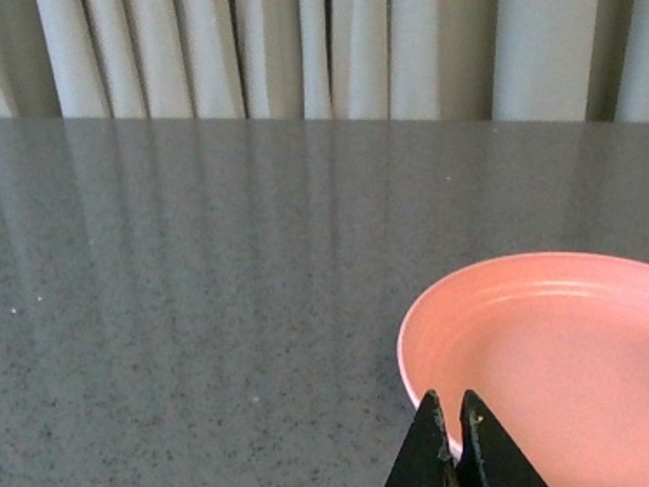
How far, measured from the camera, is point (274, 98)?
0.712 m

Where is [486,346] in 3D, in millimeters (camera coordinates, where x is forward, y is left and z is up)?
(367, -87, -55)

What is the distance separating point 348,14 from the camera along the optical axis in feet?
2.158

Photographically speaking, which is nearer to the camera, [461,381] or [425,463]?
[425,463]

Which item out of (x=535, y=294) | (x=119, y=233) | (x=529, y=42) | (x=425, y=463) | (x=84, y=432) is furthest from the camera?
(x=529, y=42)

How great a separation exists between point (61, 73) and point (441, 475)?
731mm

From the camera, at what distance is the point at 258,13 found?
665 mm

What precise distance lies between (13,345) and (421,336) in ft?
0.737

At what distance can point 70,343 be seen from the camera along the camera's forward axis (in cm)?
39.2

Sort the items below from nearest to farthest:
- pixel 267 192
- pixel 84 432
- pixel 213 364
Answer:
pixel 84 432
pixel 213 364
pixel 267 192

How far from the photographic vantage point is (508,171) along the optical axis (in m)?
0.599

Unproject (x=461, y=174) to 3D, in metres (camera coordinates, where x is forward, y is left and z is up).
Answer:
(0.597, -0.120, 0.060)

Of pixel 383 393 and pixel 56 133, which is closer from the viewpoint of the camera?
pixel 383 393

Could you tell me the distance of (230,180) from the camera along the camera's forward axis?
0.596 metres

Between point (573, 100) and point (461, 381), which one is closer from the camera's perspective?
point (461, 381)

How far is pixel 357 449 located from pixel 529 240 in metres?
0.238

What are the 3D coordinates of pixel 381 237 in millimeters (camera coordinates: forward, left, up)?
(494, -41, 4)

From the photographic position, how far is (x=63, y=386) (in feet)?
1.180

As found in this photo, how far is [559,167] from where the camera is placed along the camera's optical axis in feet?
1.982

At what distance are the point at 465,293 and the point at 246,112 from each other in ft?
1.386

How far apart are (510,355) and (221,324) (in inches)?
6.43

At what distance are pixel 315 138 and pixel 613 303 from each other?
37.0cm

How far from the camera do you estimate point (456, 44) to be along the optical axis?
691 millimetres
